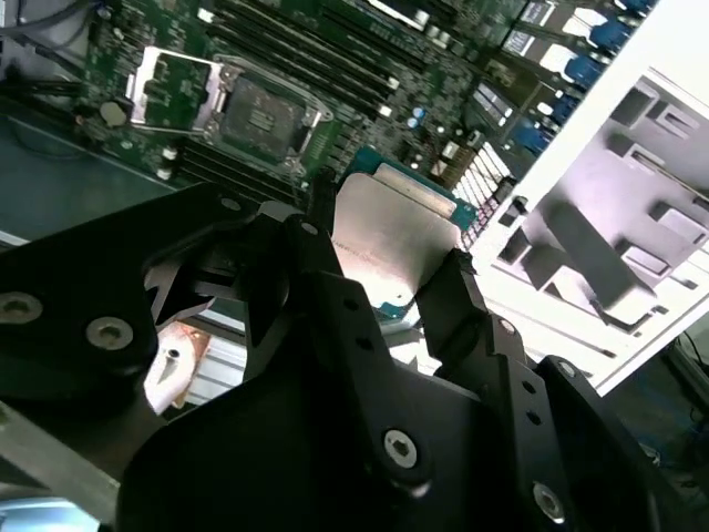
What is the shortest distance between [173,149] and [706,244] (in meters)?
0.529

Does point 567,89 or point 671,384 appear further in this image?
point 671,384

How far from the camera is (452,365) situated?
0.121 metres

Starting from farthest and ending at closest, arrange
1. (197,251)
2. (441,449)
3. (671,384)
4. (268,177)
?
(671,384), (268,177), (197,251), (441,449)

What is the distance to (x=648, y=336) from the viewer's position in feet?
1.702

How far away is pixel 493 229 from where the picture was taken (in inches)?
9.92

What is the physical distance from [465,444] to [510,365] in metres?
0.026

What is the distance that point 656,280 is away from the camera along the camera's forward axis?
46.9 centimetres

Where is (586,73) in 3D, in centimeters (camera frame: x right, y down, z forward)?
(12.5, -10.2, 23.3)

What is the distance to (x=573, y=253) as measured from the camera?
0.384 meters

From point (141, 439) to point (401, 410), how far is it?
0.038 metres

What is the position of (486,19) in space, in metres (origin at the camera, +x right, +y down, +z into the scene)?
(0.100, -0.182, 0.324)

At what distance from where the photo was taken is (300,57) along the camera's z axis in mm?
340

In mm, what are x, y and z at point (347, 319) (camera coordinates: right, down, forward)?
(-1, 10, 80)

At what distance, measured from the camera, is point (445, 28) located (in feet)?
1.067

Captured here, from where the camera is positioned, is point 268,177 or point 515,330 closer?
point 515,330

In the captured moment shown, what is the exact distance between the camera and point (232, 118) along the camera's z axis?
1.200 feet

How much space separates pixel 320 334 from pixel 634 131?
41.2 cm

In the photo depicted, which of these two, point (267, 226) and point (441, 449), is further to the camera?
point (267, 226)

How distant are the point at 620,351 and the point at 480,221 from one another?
388 mm

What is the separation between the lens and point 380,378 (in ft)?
0.236

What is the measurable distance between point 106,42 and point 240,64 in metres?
0.106

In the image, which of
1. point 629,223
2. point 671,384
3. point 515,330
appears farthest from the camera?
point 671,384
